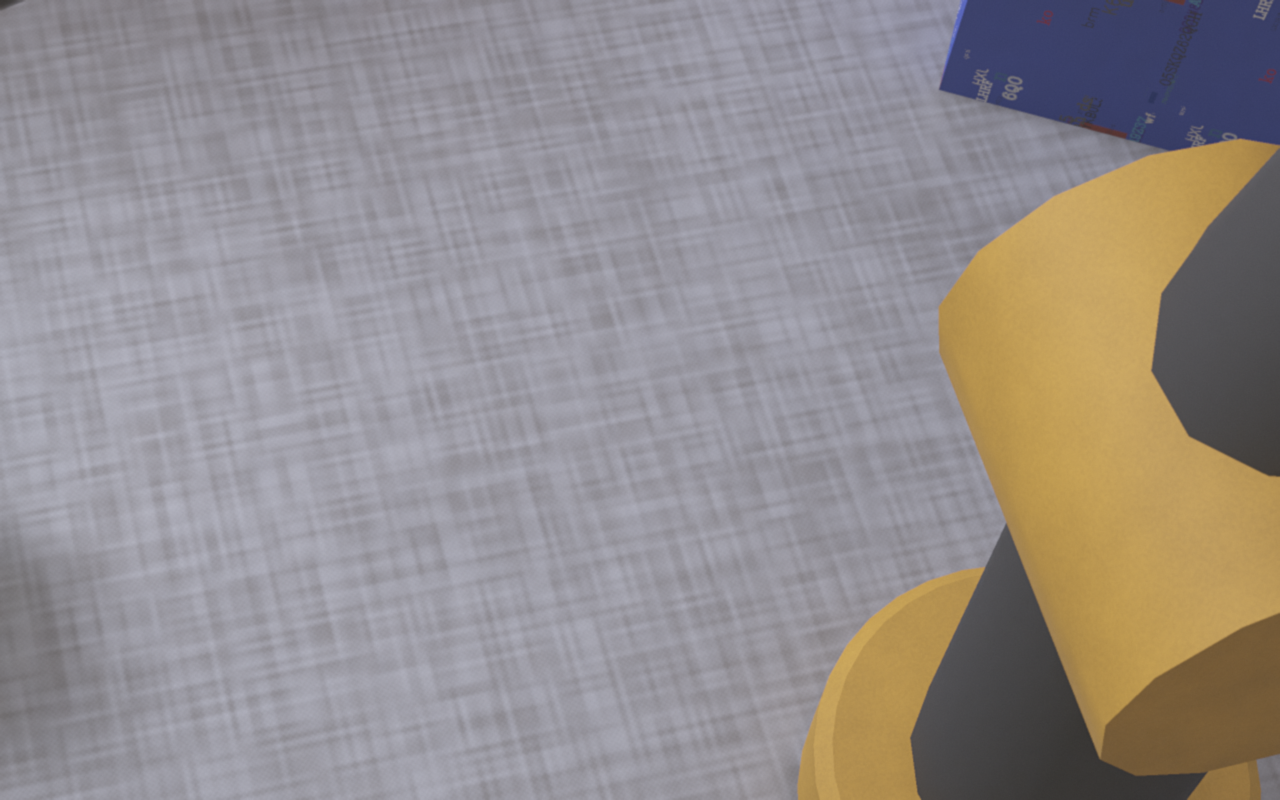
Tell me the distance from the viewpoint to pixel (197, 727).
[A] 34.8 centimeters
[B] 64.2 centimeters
B

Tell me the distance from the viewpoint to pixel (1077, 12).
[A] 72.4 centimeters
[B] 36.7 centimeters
A

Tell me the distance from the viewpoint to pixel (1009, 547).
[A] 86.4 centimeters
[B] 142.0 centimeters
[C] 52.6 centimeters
C

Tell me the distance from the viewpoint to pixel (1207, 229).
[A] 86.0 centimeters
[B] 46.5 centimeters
B

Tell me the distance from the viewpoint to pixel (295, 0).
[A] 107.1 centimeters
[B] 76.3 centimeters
B

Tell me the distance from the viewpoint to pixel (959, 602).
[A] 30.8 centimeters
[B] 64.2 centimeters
B

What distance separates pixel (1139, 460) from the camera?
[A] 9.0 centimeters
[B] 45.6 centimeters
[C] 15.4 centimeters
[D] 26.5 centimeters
B

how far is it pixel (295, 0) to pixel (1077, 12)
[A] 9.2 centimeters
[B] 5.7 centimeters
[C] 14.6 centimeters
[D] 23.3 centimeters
D

